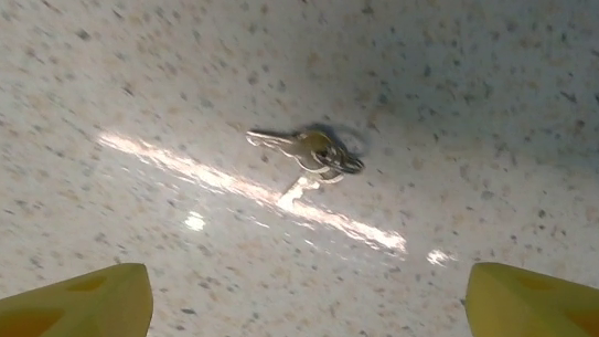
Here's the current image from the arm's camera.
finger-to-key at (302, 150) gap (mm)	58
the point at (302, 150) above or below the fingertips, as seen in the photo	above
